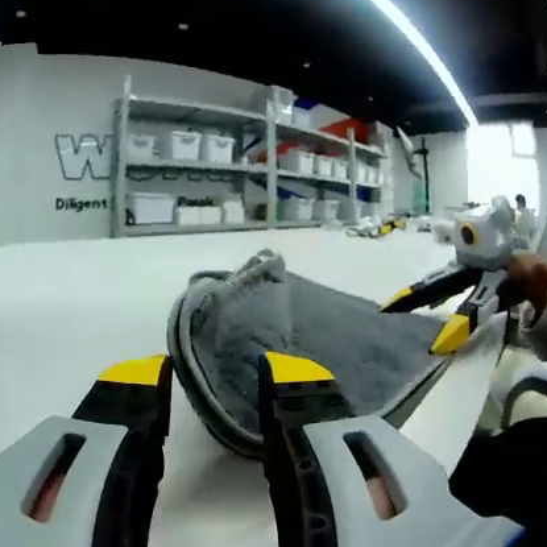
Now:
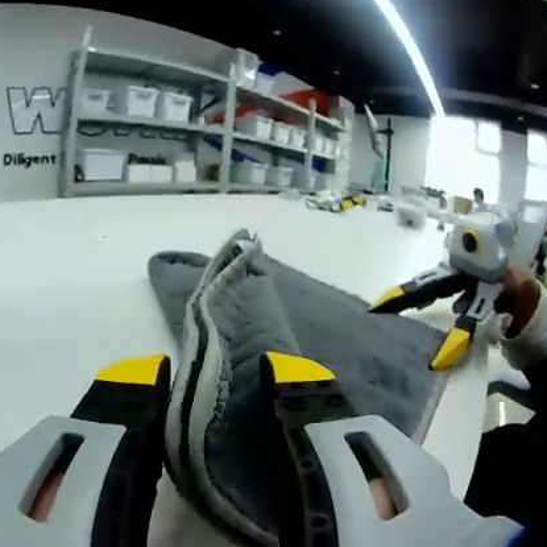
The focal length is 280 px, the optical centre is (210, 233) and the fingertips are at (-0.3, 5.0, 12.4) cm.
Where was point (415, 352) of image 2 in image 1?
[416, 340]
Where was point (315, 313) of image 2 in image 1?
[325, 315]
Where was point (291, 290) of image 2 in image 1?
[306, 297]
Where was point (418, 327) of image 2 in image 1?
[423, 320]
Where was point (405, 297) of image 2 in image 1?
[413, 295]
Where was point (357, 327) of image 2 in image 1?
[363, 323]
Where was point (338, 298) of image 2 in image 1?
[351, 303]
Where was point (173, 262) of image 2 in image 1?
[201, 278]
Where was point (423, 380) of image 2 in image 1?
[421, 362]
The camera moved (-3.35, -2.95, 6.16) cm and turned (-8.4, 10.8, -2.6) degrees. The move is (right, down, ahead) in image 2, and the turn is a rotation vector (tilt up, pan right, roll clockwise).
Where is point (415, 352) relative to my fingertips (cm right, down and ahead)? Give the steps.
Match in image 1: (416, 340)
Lens distortion: too large to triangulate
Depth ≈ 18.5 cm
Right of the camera ≈ 18.6 cm
Down from the camera ≈ 10.8 cm
Offset = (right, down, depth) − fingertips = (18.6, 10.8, 18.5) − (-0.3, 5.0, 12.4) = (18.9, 5.8, 6.1) cm
Would closing now pinch that exact spot? no
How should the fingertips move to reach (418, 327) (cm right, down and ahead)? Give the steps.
Match in image 1: (423, 320)
Lens distortion: large, but it has little effect on this depth
Corrected for the turn = (423, 320) rotated by (8.4, -10.8, 2.6) degrees = (342, 277)
Parallax in x = 342 − 418 = -76 px
Pixels from centre = 342 − 210 = 132 px
Depth = (focal length × move right − pixels from centre × move ahead) ÷ parallax = (280 × (-3.35) − 132 × 6.16) ÷ (-76) = (-938 − 813.12) ÷ (-76) = -1751.12 ÷ (-76) = 23.0 cm
Right of the camera ≈ 22.8 cm
Down from the camera ≈ 10.3 cm
Offset = (right, down, depth) − fingertips = (22.8, 10.3, 23.0) − (-0.3, 5.0, 12.4) = (23.1, 5.3, 10.6) cm
Would closing now pinch that exact spot? no
